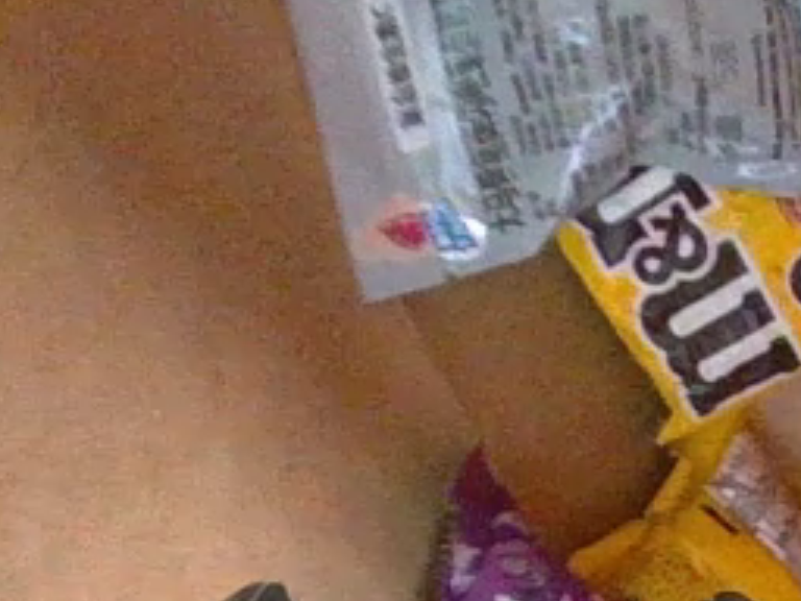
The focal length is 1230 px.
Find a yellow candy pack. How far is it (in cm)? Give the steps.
Location: (727, 286)
Edge pixels: (691, 180), (794, 373)
Apparent size = √((794 − 691)² + (373 − 180)²) = 219 px
Physical size ≈ 4.5 cm
Depth = focal length × physical size ÷ apparent size = 1230 × 4.5 ÷ 219 = 25.3 cm
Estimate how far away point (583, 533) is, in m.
0.25
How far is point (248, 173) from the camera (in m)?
0.20
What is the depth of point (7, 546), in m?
0.16
